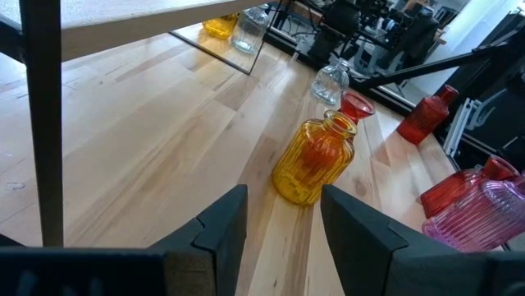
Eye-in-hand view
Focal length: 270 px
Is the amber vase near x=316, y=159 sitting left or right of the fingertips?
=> Right.
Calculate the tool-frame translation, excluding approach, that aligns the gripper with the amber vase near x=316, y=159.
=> Right 3.8cm, then down 3.8cm.
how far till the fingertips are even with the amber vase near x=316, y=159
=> 13.6cm.
